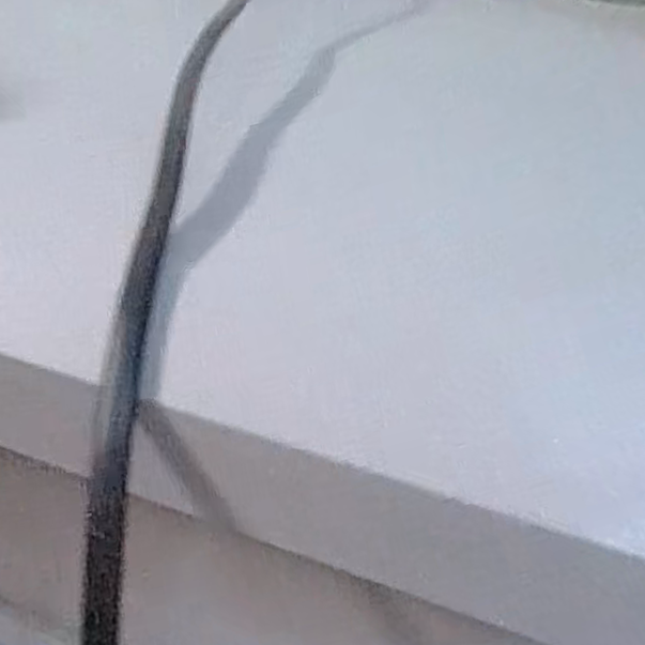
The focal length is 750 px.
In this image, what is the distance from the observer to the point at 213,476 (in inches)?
4.41

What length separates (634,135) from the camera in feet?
1.932

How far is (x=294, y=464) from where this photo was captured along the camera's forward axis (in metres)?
0.106

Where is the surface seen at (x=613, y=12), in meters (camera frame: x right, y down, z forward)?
(0.195, -0.212, 0.536)

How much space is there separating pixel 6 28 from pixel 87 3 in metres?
0.077

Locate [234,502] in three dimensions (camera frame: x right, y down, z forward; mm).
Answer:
(-14, 27, 113)

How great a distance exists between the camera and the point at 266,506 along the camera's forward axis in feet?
0.368

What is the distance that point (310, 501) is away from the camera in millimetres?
109

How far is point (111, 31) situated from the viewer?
524 mm

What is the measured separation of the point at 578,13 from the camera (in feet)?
1.759

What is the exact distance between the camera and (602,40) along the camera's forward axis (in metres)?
0.547

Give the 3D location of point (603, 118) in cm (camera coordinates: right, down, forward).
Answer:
(20.5, -15.3, 58.5)

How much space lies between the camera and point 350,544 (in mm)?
112
